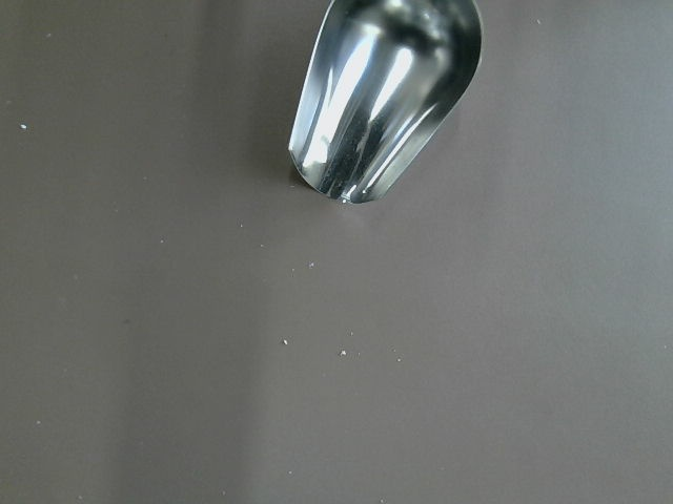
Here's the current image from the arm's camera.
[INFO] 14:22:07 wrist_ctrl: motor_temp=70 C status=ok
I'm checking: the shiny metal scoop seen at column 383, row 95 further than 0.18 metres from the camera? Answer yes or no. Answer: yes
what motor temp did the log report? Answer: 70 C
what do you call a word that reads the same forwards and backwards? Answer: A palindrome
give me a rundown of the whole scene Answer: A shiny metal scoop sits near the top of the view, over a plain grey-brown surface. Small pale specks are scattered across the surface, and the rest of it is bare.
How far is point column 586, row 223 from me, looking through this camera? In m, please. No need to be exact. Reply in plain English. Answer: It's roughly 0.33 metres from the lens.
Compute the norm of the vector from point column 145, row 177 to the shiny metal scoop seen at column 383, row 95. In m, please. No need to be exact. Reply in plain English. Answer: About 0.17 metres.
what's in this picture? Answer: A shiny, curved metal scoop above a dull grey-brown surface dotted with tiny crumbs.
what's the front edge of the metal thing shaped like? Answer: Its front edge is rounded, curving like a shallow U.
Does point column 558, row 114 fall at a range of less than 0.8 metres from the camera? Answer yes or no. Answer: yes
